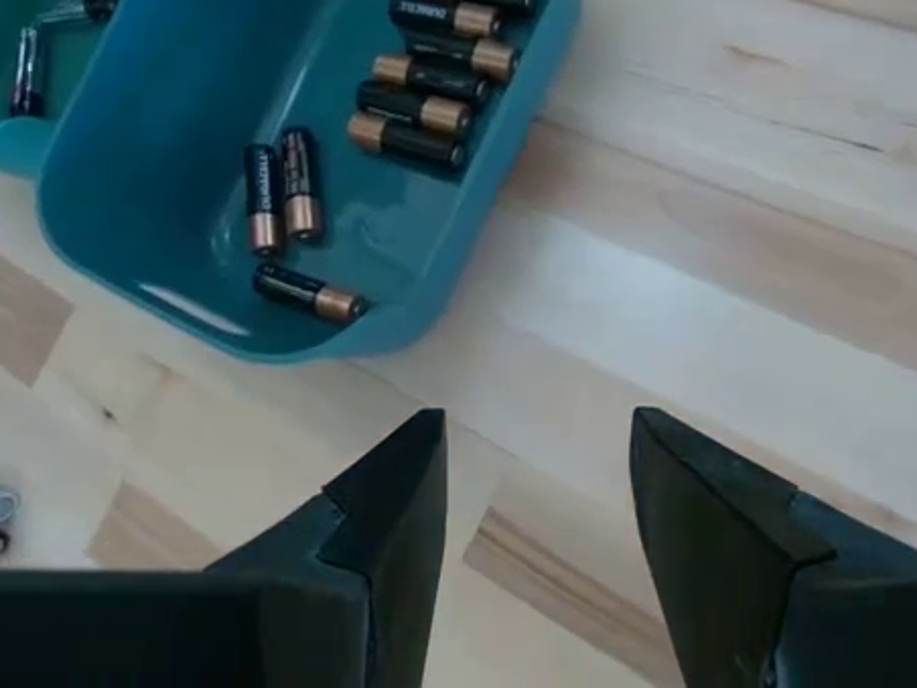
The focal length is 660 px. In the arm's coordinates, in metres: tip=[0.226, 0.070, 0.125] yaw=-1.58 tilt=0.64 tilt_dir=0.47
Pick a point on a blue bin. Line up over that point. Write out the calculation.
Blue bin: pixel (234, 59)
Going straight down, the gripper lands at: (623, 454)
Offset right in the image: about -0.147 m
Offset up in the image: about 0.161 m
Image right, in the arm's axes = (cos(yaw), sin(yaw)) = (cos(-1.58), sin(-1.58)) = (-0.009, -1.000)
Image up, in the arm's axes = (-sin(yaw), cos(yaw)) = (1.000, -0.009)
Move = offset right * image right + offset up * image up = -0.147 * (-0.009, -1.000) + 0.161 * (1.000, -0.009) = (0.162, 0.146) m
New position = tip + move = (0.226, 0.070) + (0.162, 0.146) = (0.388, 0.216) m
Length of the move = sqrt(0.162^2 + 0.146^2) = 0.218 m
Lined up before the move (within 0.02 m)? 0.218 >= 0.02, so no
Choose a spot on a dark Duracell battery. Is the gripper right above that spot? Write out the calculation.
Dark Duracell battery: pixel (433, 112)
Going straight down, the gripper lands at: (623, 454)
Offset right in the image: about -0.066 m
Offset up in the image: about 0.132 m
Image right, in the arm's axes = (cos(yaw), sin(yaw)) = (cos(-1.58), sin(-1.58)) = (-0.009, -1.000)
Image up, in the arm's axes = (-sin(yaw), cos(yaw)) = (1.000, -0.009)
Move = offset right * image right + offset up * image up = -0.066 * (-0.009, -1.000) + 0.132 * (1.000, -0.009) = (0.133, 0.065) m
New position = tip + move = (0.226, 0.070) + (0.133, 0.065) = (0.359, 0.135) m
Length of the move = sqrt(0.133^2 + 0.065^2) = 0.148 m
Lined up (within 0.02 m)? 0.148 >= 0.02, so no
